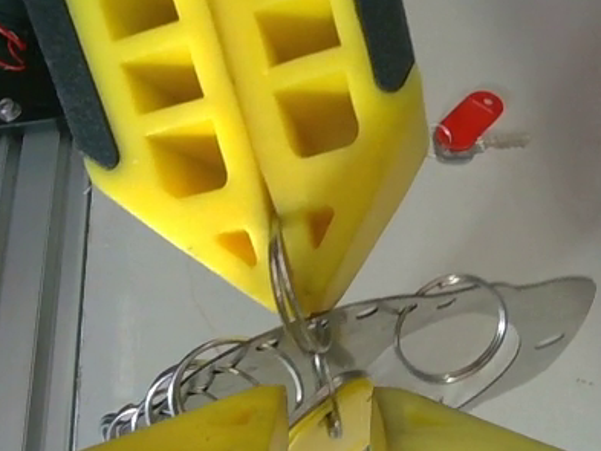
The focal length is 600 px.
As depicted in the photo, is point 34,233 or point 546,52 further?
point 546,52

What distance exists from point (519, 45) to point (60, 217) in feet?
0.940

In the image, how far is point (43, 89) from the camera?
1.167 ft

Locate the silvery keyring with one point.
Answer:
[534, 311]

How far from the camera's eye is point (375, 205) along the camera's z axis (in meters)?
0.088

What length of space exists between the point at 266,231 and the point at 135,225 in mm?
245

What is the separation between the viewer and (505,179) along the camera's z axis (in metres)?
0.317

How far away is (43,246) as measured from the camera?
1.043 ft

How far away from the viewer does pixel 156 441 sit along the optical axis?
74mm

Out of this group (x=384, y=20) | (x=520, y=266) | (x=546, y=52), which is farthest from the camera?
(x=546, y=52)

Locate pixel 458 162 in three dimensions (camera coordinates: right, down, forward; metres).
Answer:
(0.086, -0.034, 0.324)

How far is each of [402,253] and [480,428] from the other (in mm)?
227

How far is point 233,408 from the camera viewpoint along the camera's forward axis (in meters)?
0.084

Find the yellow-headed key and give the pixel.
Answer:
(328,442)

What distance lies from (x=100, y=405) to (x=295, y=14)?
0.240m

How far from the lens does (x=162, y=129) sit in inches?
3.43

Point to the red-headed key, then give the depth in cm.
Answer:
[467, 123], 33.0 cm

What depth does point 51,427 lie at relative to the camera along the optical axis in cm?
27.4

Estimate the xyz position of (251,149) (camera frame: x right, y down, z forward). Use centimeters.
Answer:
(-0.7, -1.1, 8.6)

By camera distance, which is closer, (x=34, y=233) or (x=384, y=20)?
(x=384, y=20)
